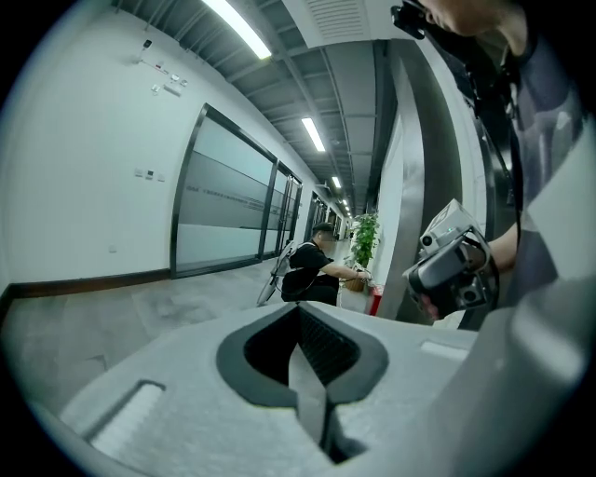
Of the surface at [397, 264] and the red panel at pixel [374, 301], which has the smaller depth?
surface at [397, 264]
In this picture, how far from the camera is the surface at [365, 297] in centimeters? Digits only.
239
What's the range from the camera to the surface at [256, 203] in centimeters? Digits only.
305
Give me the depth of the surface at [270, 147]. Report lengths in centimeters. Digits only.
304
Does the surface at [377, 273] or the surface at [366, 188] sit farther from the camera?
surface at [366, 188]
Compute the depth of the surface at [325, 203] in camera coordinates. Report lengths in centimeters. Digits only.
505
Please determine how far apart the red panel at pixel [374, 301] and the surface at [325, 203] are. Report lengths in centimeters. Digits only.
438
